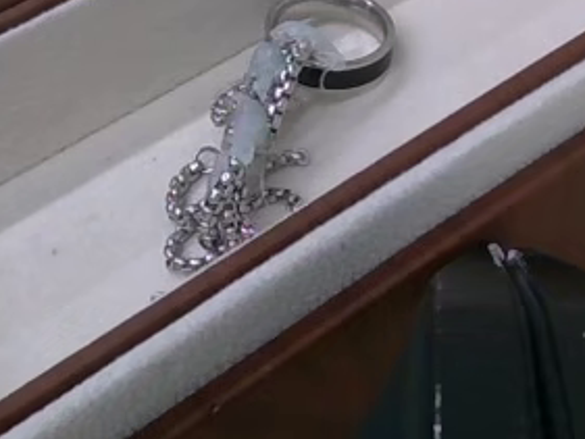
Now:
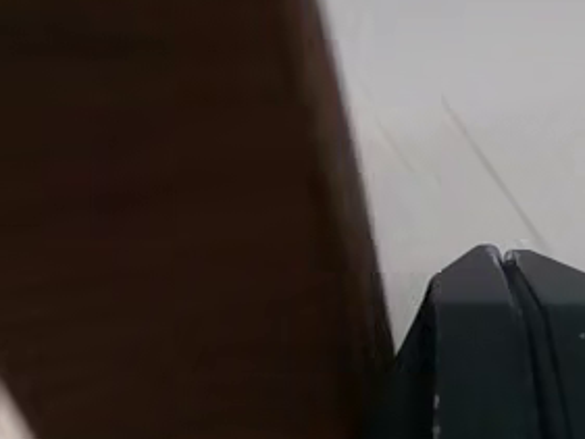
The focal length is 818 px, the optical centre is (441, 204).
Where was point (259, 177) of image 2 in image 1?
moved
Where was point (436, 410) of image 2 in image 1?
on the gripper
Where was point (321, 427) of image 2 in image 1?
on the gripper
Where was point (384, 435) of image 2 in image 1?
on the gripper
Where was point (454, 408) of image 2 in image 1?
on the gripper
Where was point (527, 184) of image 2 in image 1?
out of view
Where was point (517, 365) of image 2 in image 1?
on the gripper
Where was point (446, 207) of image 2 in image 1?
out of view
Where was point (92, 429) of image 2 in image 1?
on the gripper
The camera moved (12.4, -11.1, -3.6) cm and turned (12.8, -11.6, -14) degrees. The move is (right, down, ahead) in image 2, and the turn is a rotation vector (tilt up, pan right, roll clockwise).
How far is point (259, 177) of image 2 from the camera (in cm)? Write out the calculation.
Match in image 1: it moved, so can't triangulate
Depth by eye ~ 6.2 cm
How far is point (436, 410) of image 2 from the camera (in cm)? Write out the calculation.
Match in image 1: it moves with the camera, so can't triangulate
Depth by eye ~ 6.7 cm
